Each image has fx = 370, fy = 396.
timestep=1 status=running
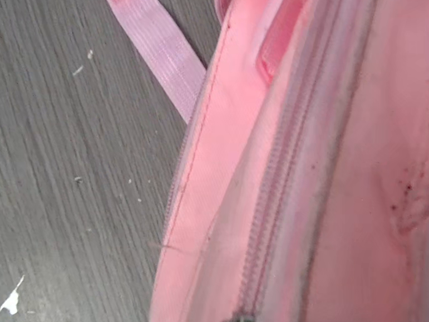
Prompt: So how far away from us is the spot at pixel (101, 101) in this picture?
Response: 8.3 inches.

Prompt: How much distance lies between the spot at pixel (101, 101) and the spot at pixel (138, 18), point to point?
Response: 2.0 inches.

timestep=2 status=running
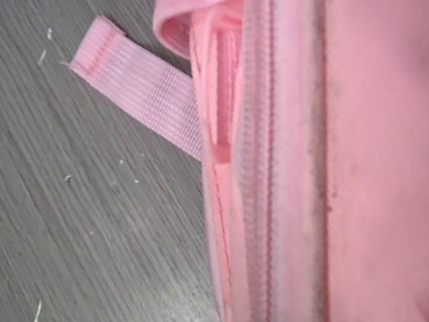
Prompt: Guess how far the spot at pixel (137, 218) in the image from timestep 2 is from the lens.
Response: 6.4 inches.

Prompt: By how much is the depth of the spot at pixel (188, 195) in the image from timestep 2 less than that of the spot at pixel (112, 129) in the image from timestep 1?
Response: 2.1 inches.

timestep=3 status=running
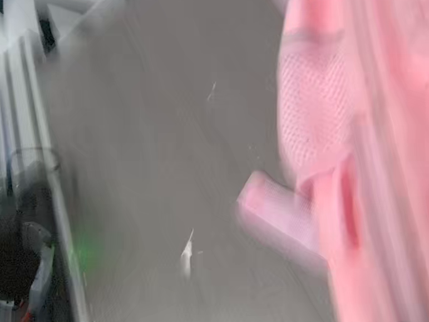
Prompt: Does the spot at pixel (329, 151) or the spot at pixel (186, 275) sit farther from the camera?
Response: The spot at pixel (186, 275).

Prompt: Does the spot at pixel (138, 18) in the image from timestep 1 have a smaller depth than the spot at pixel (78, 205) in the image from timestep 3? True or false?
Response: True.

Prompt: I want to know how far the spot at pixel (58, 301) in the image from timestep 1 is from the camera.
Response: 7.8 inches.

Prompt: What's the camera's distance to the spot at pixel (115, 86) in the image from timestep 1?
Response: 8.3 inches.

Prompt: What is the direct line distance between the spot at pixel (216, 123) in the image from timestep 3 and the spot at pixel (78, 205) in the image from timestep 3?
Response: 6.1 inches.

